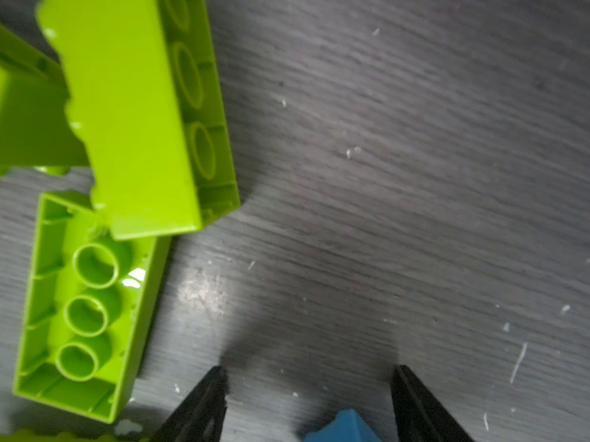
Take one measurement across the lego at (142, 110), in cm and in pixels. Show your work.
True size ≈ 3.6 cm
Edges: (70, 124), (221, 97)
Size in pixels = √((221 − 70)² + (124 − 97)²) = 153 px
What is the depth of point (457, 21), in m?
0.073
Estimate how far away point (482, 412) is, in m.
0.102
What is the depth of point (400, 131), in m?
0.079
